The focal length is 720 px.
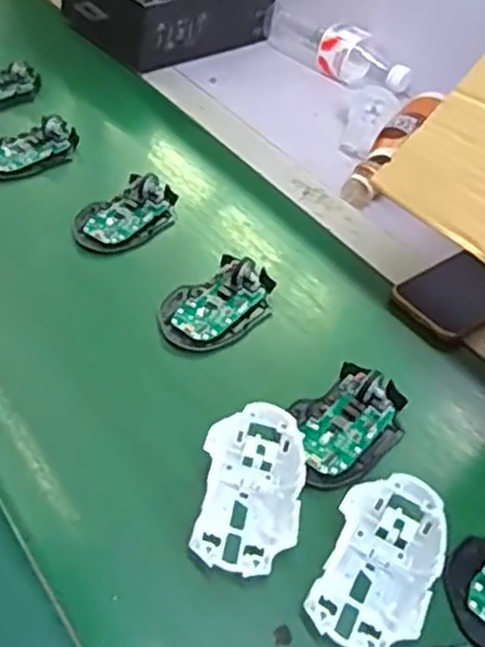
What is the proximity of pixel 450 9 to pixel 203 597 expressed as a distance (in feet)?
2.428

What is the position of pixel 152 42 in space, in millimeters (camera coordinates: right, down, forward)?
(-110, -346, 868)

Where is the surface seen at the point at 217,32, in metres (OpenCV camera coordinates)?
(-0.033, -0.383, 0.930)

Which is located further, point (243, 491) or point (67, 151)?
point (67, 151)

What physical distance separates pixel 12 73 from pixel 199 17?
0.244 meters

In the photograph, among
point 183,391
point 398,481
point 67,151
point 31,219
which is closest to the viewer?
point 398,481

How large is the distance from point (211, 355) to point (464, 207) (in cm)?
22.4

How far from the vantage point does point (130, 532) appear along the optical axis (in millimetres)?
477

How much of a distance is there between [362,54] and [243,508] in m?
0.681

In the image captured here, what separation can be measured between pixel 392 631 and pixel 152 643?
14.4cm

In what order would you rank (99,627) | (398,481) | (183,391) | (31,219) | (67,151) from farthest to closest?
(67,151), (31,219), (183,391), (398,481), (99,627)

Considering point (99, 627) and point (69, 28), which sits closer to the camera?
point (99, 627)

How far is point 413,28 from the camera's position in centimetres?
90.6

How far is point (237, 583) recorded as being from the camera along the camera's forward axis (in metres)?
0.457

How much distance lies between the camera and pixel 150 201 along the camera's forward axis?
27.84 inches

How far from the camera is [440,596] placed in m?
0.464

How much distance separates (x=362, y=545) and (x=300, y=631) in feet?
0.231

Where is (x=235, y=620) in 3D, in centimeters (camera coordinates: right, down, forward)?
(-0.5, 18.2, 44.4)

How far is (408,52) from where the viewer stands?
36.07 inches

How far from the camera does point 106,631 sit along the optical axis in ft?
1.436

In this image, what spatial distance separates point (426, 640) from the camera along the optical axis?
444 mm

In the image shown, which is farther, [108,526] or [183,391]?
[183,391]

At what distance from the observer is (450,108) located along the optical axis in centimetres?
55.6
